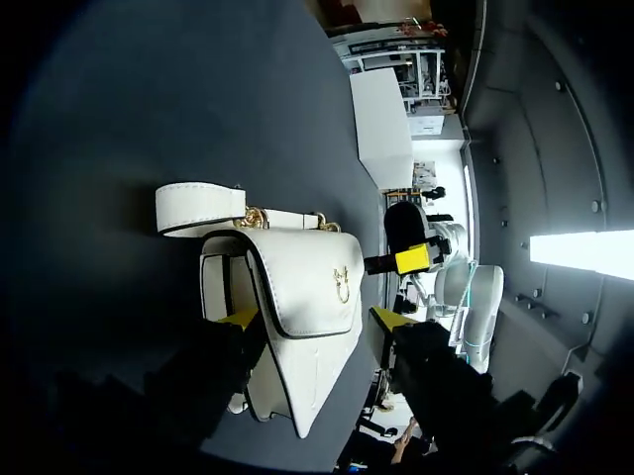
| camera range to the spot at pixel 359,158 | 0.54 m |
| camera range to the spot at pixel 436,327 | 0.08 m |
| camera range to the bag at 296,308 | 0.11 m |
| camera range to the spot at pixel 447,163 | 4.63 m |
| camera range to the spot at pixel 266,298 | 0.09 m |
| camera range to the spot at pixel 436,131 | 3.94 m |
